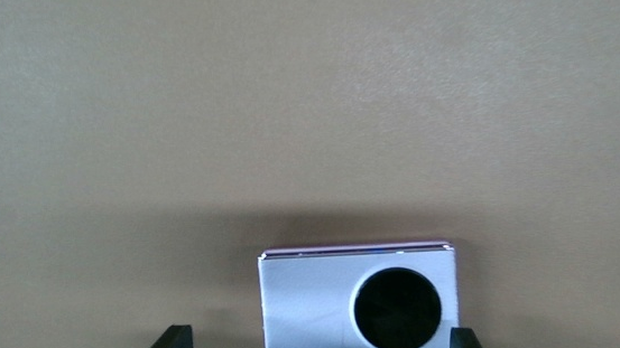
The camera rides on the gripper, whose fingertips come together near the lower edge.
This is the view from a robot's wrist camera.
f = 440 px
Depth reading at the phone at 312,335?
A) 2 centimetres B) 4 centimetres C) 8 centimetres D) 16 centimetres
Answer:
D
